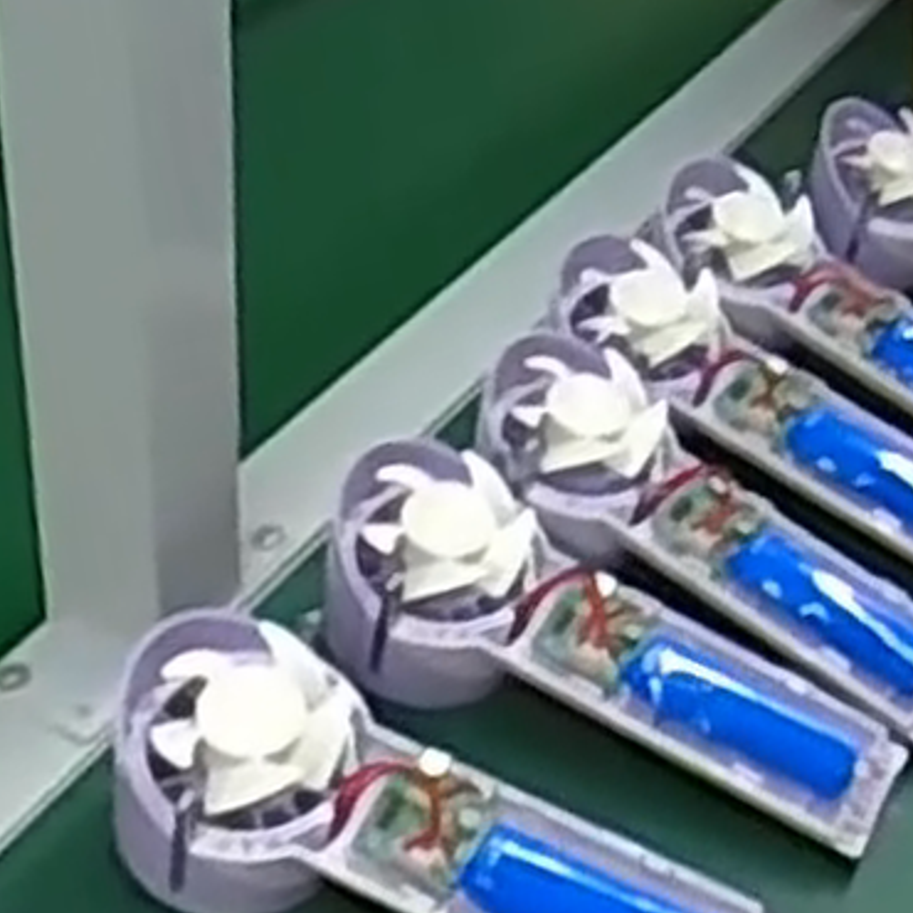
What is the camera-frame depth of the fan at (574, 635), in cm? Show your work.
Edge pixels: (327, 554), (907, 753)
Actual size parallel to the image plane ≈ 17.5 cm
Apparent size = √((907 - 327)² + (753 - 554)²) = 613 px
Focal length ≈ 1960 px
Distance = focal length × actual size / apparent size = 1960 × 17.5 / 613 = 56.0 cm
